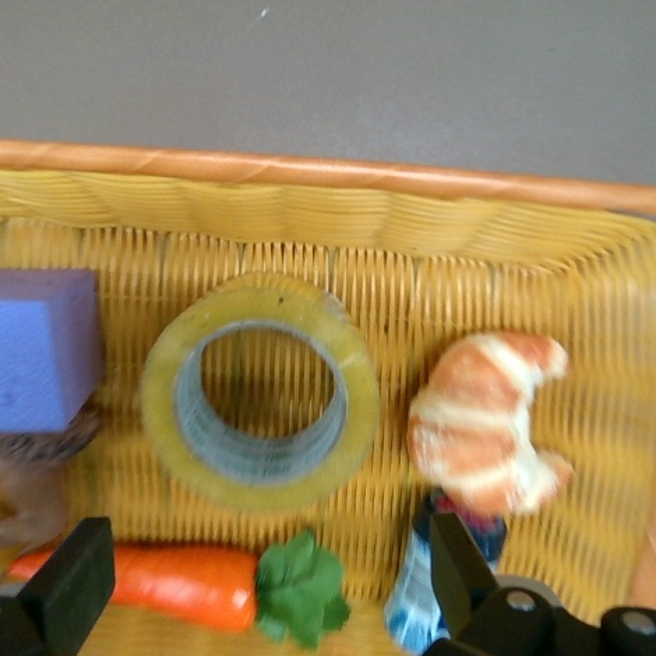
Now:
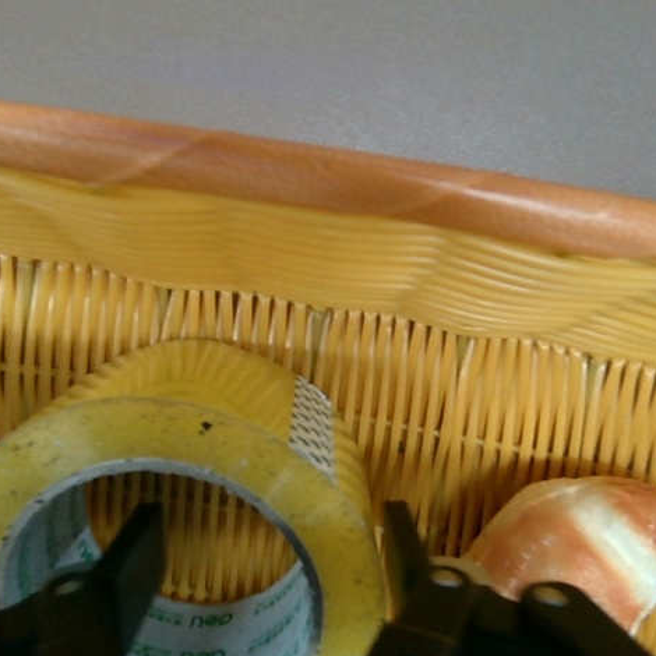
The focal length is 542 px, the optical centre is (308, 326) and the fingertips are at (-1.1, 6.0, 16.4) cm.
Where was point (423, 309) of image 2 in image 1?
[389, 241]
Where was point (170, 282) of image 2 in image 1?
[245, 239]
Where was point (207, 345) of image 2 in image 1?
[268, 274]
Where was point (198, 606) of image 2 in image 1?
[271, 439]
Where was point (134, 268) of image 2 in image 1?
[226, 231]
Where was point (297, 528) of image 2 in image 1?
[330, 353]
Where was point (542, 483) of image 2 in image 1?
[467, 337]
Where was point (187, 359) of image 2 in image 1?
[261, 278]
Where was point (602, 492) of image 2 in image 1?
[496, 335]
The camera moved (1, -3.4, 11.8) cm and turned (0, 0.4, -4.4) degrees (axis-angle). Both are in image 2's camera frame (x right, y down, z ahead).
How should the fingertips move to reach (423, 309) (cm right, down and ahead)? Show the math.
Match in image 1: (389, 241)
Lens distortion: small
Without the rotation = (389, 241) rotated by (0, -0.4, 4.4) degrees = (391, 247)
Disparity in y = 247 - 309 = -62 px
Pixels from centre = 247 - 326 = -79 px
Depth = (focal length · move down - pixels from centre · move ahead) / disparity = (542 · (-3.4) - (-79) · 11.8) / (-62) = (-1842.8 - (-932.2)) / (-62) = -910.6 / (-62) = 14.7 cm
Right of the camera = (x - centre x) · depth / focal length = (423 - 308) · 14.7 / 542 = 3.1 cm
Down from the camera = (y - centre y) · depth / focal length = (309 - 326) · 14.7 / 542 = -0.5 cm
Offset = (right, down, depth) - fingertips = (3.1, -0.5, 14.7) - (-1.1, 6.0, 16.4) = (4.2, -6.5, -1.7) cm
Would closing now pinch that exact spot? no
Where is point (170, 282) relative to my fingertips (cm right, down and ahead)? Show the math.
Match in image 1: (245, 239)
Lens distortion: small
Without the rotation = (245, 239) rotated by (0, -0.4, 4.4) degrees = (248, 234)
Disparity in x = 248 - 170 = 78 px
Pixels from centre = 248 - 308 = -60 px
Depth = (focal length · move right - pixels from centre · move ahead) / disparity = (542 · 1 - (-60) · 11.8) / 78 = (542 - (-708)) / 78 = 1250 / 78 = 16.0 cm
Right of the camera = (x - centre x) · depth / focal length = (170 - 308) · 16.0 / 542 = -4.1 cm
Down from the camera = (y - centre y) · depth / focal length = (282 - 326) · 16.0 / 542 = -1.3 cm
Offset = (right, down, depth) - fingertips = (-4.1, -1.3, 16.0) - (-1.1, 6.0, 16.4) = (-3.0, -7.3, -0.4) cm
Would closing now pinch that exact spot? no
